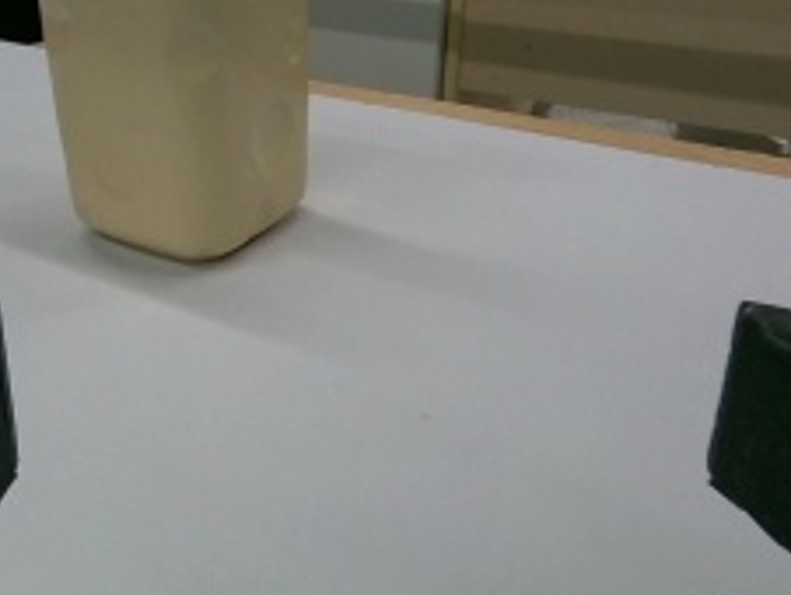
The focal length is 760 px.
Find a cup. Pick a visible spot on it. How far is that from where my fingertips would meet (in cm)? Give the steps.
Where the fingertips would meet: pixel (352, 327), depth ≈ 11.2 cm
Cup: pixel (173, 26), depth ≈ 24.8 cm
Ahead = object depth − fingertip depth = 24.8 − 11.2 = 13.6 cm
Right of the fingertips ≈ -4.8 cm
Down from the fingertips ≈ -9.0 cm
Distance = √(ahead² + right² + down²) = √(13.6² + (-4.8)² + (-9.0)²) = 17.0 cm
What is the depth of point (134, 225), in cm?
29.9
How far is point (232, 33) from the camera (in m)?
0.259
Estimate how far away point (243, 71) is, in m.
0.269
